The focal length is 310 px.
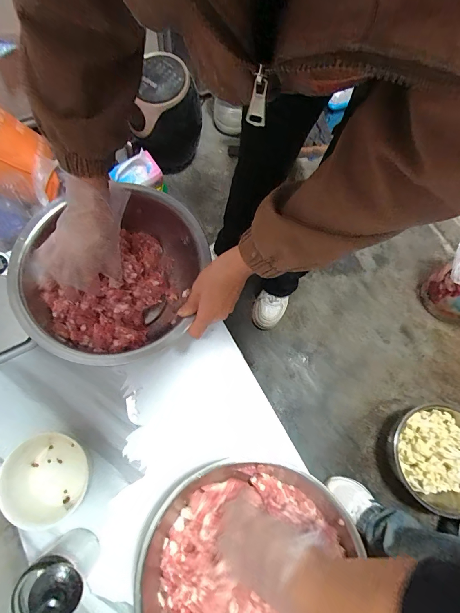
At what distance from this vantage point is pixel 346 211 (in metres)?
0.29

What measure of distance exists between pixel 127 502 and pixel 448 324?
1073 millimetres

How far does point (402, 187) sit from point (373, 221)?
0.04 metres

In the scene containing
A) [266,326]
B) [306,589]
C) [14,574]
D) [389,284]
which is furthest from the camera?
[389,284]

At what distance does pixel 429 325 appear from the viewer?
3.450ft

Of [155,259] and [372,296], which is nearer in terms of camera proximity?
[155,259]

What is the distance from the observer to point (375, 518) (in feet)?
2.57

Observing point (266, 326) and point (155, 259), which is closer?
point (155, 259)

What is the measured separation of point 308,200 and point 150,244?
306 mm

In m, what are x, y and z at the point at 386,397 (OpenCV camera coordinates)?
(0.476, 0.280, 0.981)

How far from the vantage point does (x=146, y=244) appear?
1.738 ft

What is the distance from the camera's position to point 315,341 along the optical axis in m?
1.02

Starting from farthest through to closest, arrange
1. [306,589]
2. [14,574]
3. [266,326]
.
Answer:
[266,326]
[14,574]
[306,589]

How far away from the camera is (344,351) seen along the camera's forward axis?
1.01 metres

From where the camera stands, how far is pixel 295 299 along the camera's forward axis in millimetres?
1045

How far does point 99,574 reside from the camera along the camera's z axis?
39.9cm

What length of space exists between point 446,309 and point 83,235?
1.03m

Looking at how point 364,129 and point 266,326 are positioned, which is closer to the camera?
point 364,129

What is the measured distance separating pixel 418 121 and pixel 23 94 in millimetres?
1265

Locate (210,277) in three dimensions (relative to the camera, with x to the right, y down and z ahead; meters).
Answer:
(-0.026, -0.036, 0.395)

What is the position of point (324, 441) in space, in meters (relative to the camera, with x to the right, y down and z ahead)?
(0.272, 0.395, 0.915)

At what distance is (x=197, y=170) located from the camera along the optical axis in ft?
3.89

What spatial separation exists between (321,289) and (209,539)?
830 mm
